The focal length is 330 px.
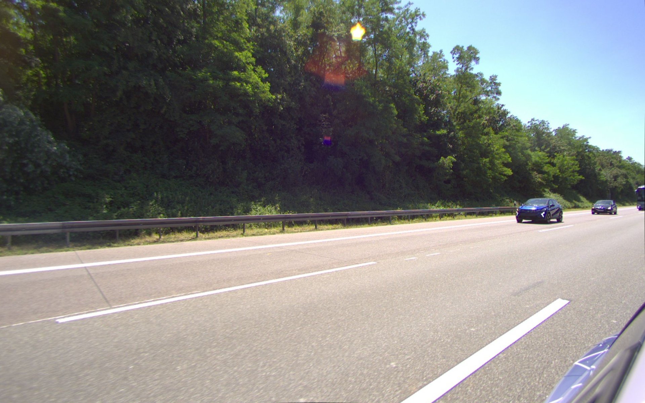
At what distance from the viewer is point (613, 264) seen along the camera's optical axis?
752 centimetres

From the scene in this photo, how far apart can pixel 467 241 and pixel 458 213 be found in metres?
19.1

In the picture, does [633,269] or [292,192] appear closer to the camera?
[633,269]

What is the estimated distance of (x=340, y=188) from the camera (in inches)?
952

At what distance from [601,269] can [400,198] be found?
20.4m

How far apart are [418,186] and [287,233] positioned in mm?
20684

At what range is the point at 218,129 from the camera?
1821 cm

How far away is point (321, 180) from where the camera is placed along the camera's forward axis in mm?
23673

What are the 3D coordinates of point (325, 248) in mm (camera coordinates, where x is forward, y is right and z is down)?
(9876, 227, 1451)

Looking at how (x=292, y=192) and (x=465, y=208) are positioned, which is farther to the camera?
(x=465, y=208)

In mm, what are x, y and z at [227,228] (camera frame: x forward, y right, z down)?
(15134, -4096, 1347)

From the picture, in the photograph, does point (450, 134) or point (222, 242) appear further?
point (450, 134)

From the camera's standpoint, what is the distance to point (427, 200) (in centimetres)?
2973

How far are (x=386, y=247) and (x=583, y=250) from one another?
219 inches

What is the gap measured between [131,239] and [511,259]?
12.3 meters

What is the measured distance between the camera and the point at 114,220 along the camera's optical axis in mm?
10749

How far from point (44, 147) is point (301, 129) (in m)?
15.9

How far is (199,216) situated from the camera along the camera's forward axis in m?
14.5

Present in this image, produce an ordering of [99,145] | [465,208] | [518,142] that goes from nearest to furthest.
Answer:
[99,145]
[465,208]
[518,142]

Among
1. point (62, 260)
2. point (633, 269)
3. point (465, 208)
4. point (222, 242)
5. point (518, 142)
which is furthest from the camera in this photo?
point (518, 142)

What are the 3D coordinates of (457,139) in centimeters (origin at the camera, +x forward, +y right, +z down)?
(3429, 1430, -576)

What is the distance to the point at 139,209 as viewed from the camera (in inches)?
536

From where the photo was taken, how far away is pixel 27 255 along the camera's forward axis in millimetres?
8768
